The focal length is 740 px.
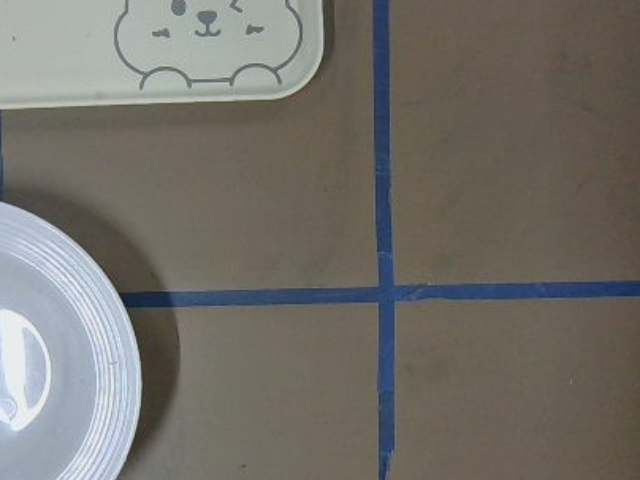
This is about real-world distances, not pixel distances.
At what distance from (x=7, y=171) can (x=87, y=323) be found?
112mm

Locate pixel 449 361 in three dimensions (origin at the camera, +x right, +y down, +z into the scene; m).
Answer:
(0.083, 0.079, 0.475)

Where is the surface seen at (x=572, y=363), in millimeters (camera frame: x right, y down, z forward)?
(163, 80, 476)

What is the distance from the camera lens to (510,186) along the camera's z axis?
0.47 m

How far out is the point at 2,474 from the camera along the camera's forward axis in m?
0.46

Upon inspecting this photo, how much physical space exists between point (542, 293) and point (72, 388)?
305mm

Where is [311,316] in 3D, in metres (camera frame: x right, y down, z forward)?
(-0.006, 0.049, 0.472)

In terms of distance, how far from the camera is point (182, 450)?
475mm

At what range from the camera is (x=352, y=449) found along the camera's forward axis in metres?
0.48

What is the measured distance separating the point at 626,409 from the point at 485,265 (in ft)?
0.43

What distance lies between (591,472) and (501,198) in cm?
18.9

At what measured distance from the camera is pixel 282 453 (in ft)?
1.56

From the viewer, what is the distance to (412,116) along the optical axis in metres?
0.47

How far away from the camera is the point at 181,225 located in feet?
1.54

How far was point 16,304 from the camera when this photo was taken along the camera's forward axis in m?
0.46

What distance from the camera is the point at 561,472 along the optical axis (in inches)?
18.85

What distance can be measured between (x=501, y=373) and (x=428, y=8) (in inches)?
9.30

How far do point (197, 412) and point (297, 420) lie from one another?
65mm
